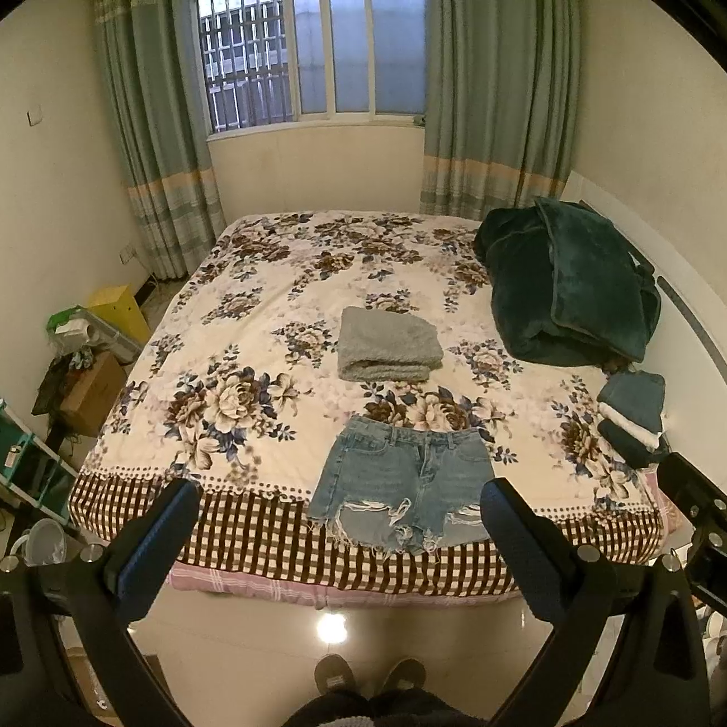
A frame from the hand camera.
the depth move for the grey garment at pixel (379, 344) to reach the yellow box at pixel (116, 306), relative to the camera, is farther
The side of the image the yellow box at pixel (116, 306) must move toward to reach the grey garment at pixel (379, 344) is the right.
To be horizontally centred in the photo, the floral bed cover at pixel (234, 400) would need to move right.
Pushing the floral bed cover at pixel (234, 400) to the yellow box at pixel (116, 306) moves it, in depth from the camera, farther
